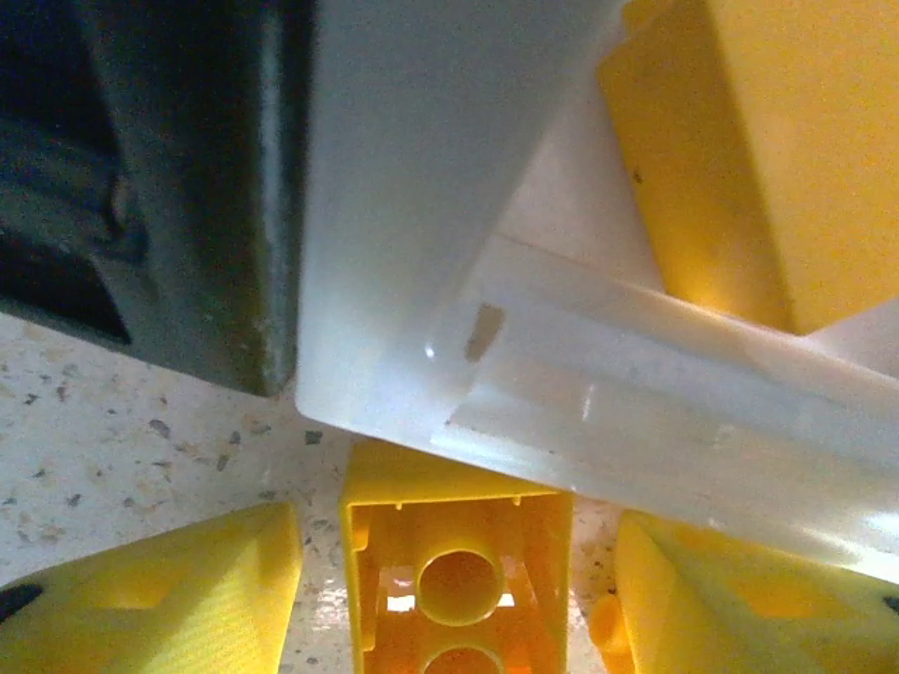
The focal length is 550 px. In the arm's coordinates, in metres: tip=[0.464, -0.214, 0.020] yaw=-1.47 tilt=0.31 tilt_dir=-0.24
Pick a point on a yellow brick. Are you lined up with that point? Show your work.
Yellow brick: at (457, 618)
Spot straight below the gripper: (456, 537)
Gap right in the image: about -0.001 m
Gap up in the image: about -0.004 m
Image right, in the arm's axes = (cos(yaw), sin(yaw)) = (cos(-1.47), sin(-1.47)) = (0.101, -0.995)
Image up, in the arm's axes = (-sin(yaw), cos(yaw)) = (0.995, 0.101)
Move = gap right * image right + gap up * image up = -0.001 * (0.101, -0.995) + (-0.004) * (0.995, 0.101) = (-0.004, 0.001) m
New position = tip + move = (0.464, -0.214) + (-0.004, 0.001) = (0.460, -0.213) m
Length of the move = sqrt((-0.004)^2 + 0.001^2) = 0.004 m
Lined up (within 0.02 m)? 0.004 < 0.02, so yes
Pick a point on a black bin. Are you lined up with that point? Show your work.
Black bin: at (170, 184)
Spot straight below the gripper: (456, 537)
Gap right in the image: about -0.024 m
Gap up in the image: about 0.054 m
Image right, in the arm's axes = (cos(yaw), sin(yaw)) = (cos(-1.47), sin(-1.47)) = (0.101, -0.995)
Image up, in the arm's axes = (-sin(yaw), cos(yaw)) = (0.995, 0.101)
Move = gap right * image right + gap up * image up = -0.024 * (0.101, -0.995) + 0.054 * (0.995, 0.101) = (0.051, 0.029) m
New position = tip + move = (0.464, -0.214) + (0.051, 0.029) = (0.515, -0.185) m
Length of the move = sqrt(0.051^2 + 0.029^2) = 0.059 m
Lined up (within 0.02 m)? 0.059 >= 0.02, so no
